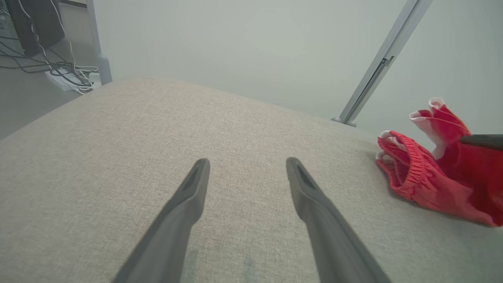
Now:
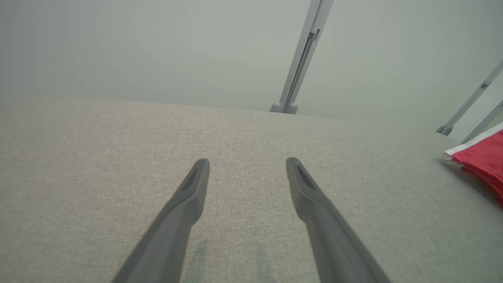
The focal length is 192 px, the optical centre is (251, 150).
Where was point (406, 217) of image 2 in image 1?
[446, 224]
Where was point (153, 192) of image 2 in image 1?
[254, 151]
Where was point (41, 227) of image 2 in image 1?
[192, 151]
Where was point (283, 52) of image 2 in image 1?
[353, 73]
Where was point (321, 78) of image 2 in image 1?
[386, 101]
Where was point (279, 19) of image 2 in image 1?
[356, 43]
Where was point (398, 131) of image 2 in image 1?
hidden
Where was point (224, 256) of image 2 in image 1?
hidden
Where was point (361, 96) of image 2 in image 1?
hidden
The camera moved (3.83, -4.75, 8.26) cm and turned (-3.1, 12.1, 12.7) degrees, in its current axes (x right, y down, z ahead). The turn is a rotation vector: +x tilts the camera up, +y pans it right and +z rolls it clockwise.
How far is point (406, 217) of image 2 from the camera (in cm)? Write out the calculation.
Match in image 1: (446, 224)
Lens distortion: too large to triangulate
Depth ≈ 22.3 cm
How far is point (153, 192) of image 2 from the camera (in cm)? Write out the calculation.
Match in image 1: (254, 151)
Lens distortion: small
Without the rotation = (254, 151) rotated by (3.1, -12.1, -12.7) degrees = (212, 144)
Disparity in x = 212 - 153 = 59 px
Pixels from centre = 212 - 251 = -39 px
Depth = (focal length × move right - pixels from centre × move ahead) / disparity = (192 × 3.83 - (-39) × 8.26) / 59 = (735.36 - (-322.14)) / 59 = 1057.5 / 59 = 17.9 cm
